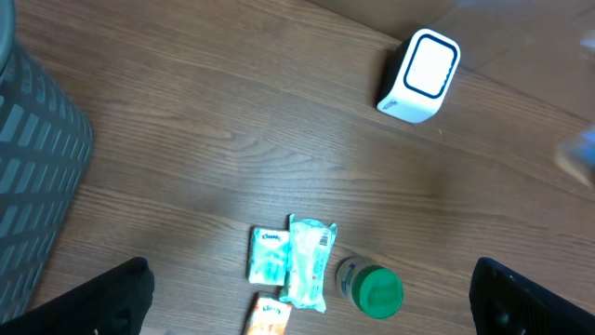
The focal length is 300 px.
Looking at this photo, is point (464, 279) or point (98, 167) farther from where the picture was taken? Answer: Point (98, 167)
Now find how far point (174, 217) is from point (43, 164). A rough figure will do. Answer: 17 cm
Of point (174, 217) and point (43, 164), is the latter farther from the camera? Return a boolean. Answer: False
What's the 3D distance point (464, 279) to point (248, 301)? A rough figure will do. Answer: 40 cm
